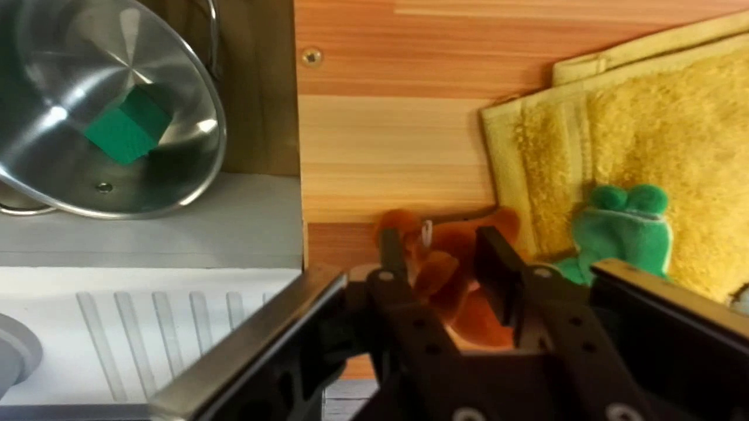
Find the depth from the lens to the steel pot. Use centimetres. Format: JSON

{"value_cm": 21.6}

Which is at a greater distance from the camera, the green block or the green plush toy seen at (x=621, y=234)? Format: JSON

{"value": "green block"}

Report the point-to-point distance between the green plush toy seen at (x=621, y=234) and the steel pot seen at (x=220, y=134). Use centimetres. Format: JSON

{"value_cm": 18.6}

